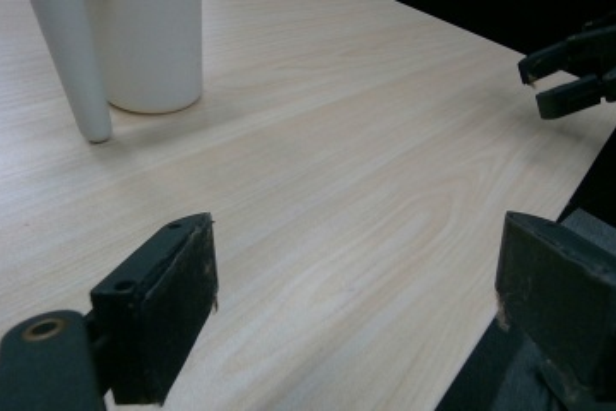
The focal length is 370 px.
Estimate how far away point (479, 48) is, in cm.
50.3
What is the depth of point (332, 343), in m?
0.159
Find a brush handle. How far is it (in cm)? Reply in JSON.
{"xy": [77, 69], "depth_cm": 18.7}
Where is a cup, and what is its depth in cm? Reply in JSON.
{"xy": [151, 52], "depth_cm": 22.3}
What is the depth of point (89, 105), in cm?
20.3
